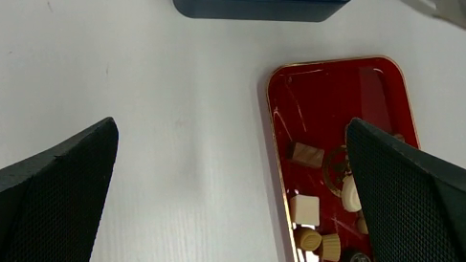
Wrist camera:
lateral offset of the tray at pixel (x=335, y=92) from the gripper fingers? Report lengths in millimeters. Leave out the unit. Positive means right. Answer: +109
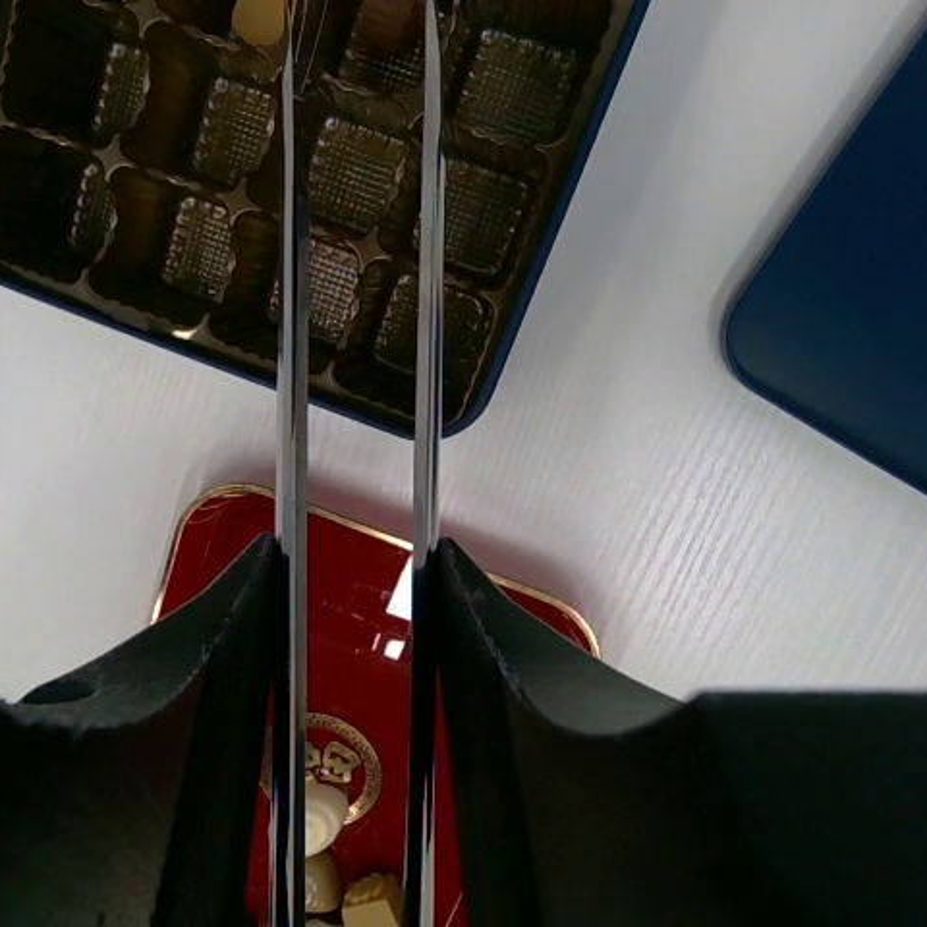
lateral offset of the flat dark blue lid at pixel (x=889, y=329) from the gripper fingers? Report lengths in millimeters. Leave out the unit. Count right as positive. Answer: +175
